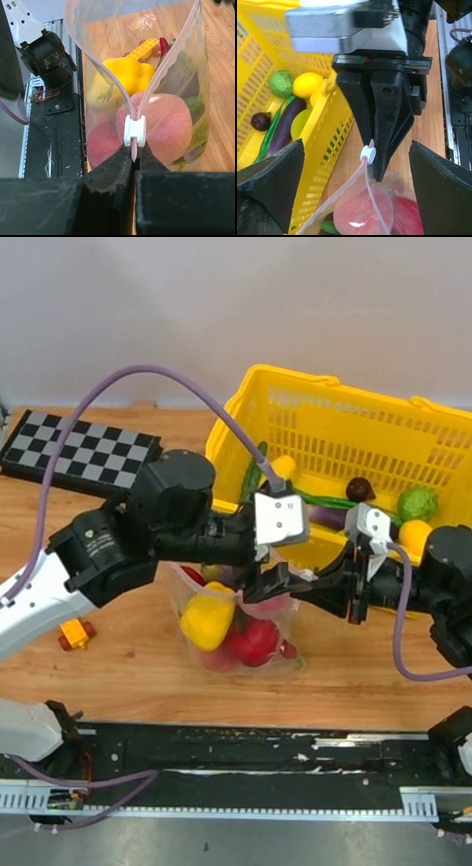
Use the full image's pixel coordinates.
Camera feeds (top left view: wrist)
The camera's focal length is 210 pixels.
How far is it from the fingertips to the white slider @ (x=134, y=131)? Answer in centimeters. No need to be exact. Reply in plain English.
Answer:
5 centimeters in a straight line.
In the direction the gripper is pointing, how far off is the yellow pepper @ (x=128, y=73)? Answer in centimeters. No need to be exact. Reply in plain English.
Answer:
10 centimeters from the fingertips.
